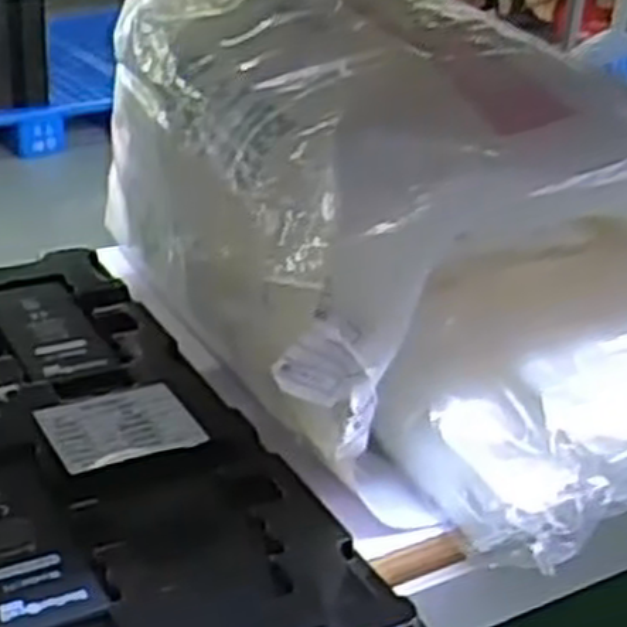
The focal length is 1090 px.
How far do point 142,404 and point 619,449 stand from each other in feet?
0.630

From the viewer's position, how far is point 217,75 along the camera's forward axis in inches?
19.37

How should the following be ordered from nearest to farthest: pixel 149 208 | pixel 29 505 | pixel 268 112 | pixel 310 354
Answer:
pixel 310 354, pixel 29 505, pixel 268 112, pixel 149 208

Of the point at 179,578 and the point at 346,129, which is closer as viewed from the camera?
the point at 179,578

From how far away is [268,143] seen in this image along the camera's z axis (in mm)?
444

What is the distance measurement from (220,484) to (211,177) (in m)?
0.135

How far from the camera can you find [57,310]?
1.757 ft

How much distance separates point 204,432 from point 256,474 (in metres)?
0.032

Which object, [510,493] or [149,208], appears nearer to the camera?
[510,493]

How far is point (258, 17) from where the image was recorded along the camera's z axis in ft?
1.698

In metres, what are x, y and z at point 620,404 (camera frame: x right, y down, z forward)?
(0.113, 0.034, 0.416)

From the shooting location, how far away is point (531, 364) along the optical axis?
0.421 meters

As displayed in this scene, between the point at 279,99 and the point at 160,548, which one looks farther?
the point at 279,99

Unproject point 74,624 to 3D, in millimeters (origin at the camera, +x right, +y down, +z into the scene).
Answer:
(-79, 103, 347)

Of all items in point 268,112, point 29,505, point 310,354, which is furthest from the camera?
point 268,112

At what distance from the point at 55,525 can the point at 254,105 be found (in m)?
0.190

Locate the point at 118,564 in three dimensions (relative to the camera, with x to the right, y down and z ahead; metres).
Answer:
(-0.069, 0.088, 0.373)

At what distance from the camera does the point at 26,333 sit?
51.9cm

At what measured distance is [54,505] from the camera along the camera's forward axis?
401 millimetres

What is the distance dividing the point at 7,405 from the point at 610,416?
0.243m

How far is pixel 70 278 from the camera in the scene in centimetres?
56.7

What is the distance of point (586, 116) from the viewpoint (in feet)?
1.444

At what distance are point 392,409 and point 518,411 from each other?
47mm
